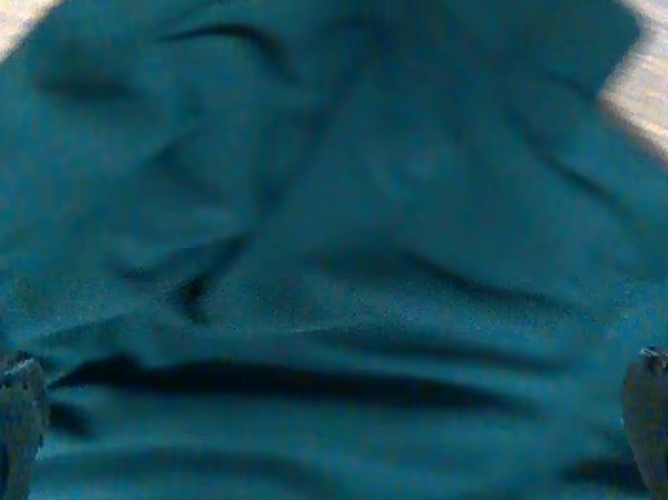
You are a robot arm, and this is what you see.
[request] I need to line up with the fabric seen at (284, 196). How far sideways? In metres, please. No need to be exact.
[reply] That's 0.03m left.
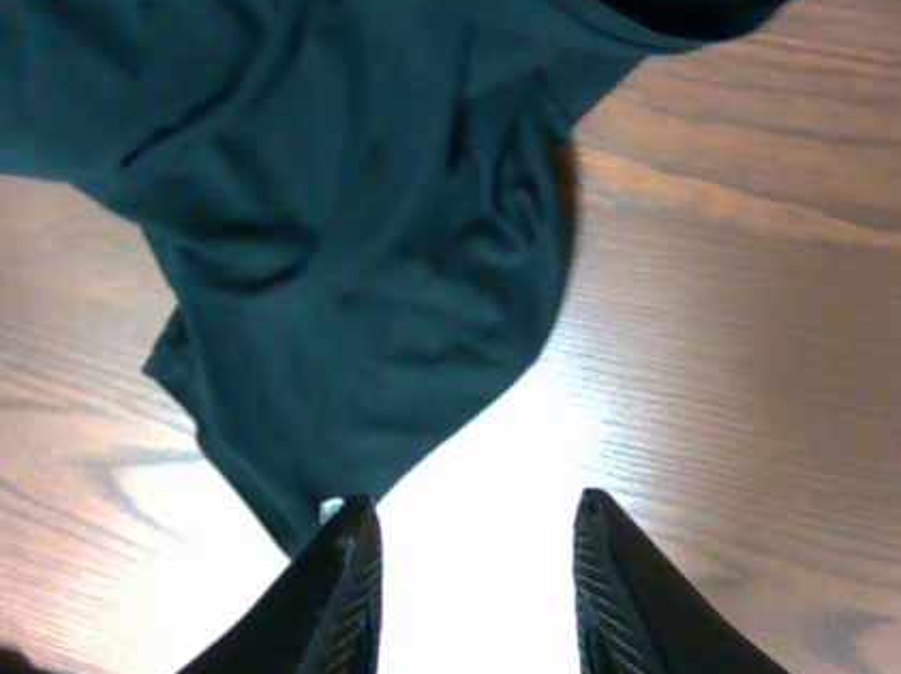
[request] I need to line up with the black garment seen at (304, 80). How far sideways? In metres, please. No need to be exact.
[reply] That's 0.08m left.
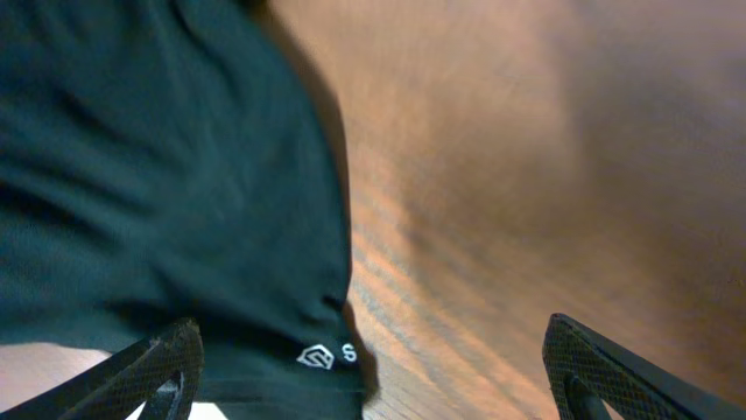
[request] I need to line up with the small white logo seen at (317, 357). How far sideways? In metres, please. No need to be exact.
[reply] That's 0.03m left.
